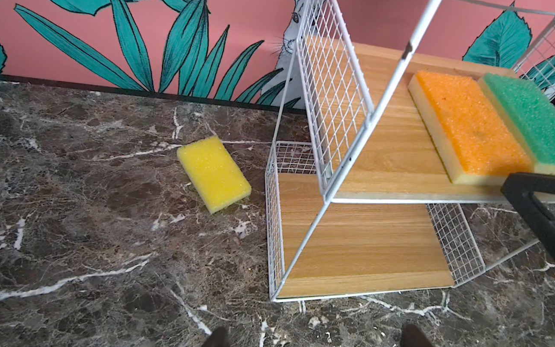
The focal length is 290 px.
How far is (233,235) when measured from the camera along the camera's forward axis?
0.439 metres

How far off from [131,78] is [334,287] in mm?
497

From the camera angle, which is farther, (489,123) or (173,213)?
(173,213)

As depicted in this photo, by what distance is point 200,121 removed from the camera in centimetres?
55.0

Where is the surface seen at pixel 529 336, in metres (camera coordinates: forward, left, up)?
(0.416, -0.407, -0.247)

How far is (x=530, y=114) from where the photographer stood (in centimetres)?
25.9

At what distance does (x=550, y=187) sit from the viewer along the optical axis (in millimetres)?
162

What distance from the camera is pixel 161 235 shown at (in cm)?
42.3

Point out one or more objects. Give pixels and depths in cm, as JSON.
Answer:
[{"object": "bottom board", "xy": [360, 251], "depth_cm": 44.0}, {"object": "yellow sponge", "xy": [215, 173], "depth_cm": 46.9}]

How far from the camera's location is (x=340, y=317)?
15.55 inches

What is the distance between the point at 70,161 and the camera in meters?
0.464

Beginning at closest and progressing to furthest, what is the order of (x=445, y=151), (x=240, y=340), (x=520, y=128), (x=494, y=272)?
(x=445, y=151)
(x=520, y=128)
(x=240, y=340)
(x=494, y=272)

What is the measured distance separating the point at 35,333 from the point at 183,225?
18.0 cm

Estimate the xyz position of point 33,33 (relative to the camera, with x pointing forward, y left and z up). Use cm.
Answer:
(50.3, 37.3, 20.3)

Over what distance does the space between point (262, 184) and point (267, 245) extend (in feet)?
0.338

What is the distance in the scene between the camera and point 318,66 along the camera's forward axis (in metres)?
0.279

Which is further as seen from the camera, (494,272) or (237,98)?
(237,98)

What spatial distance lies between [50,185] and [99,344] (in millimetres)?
218
